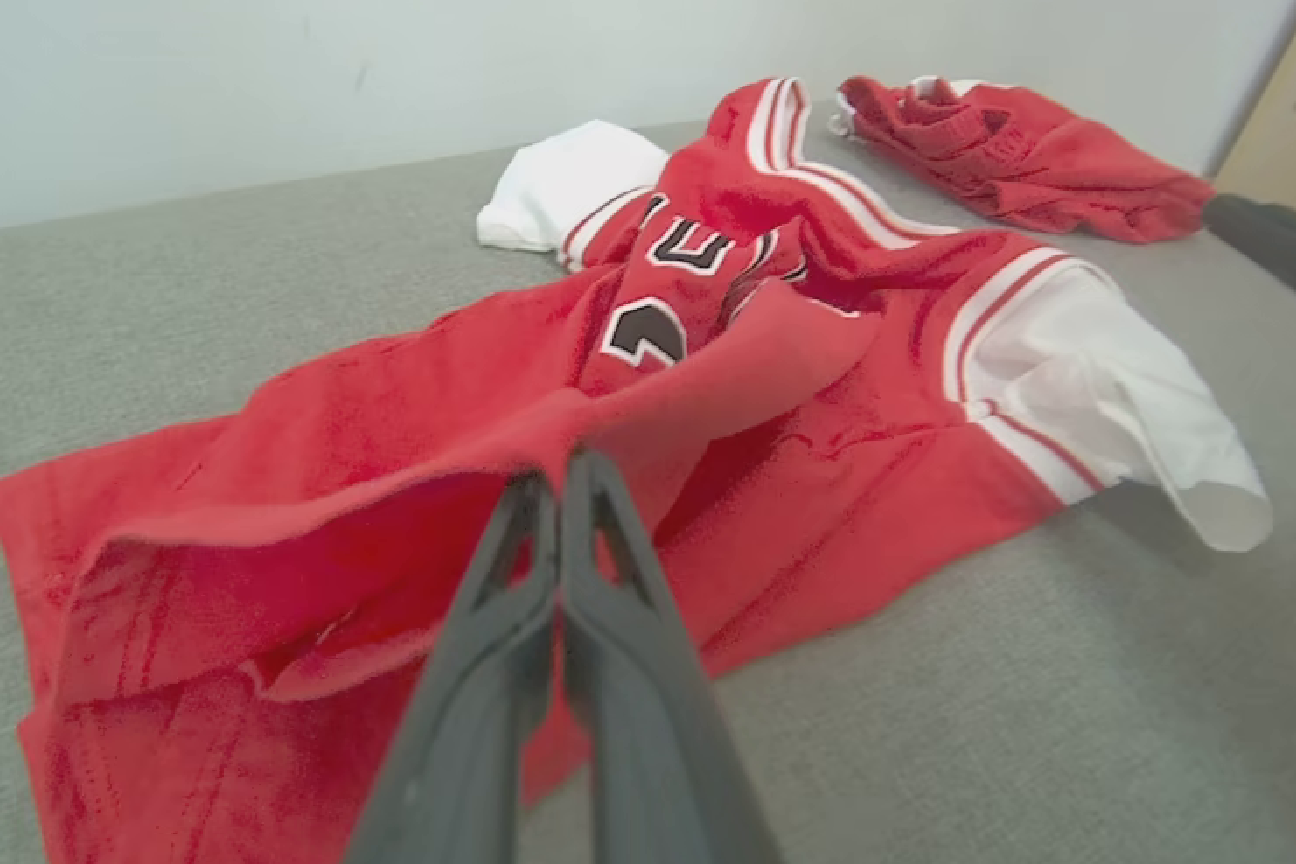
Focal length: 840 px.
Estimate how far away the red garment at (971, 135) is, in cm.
46.4
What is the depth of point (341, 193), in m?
0.44
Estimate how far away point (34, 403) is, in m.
0.28
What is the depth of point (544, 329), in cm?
29.8
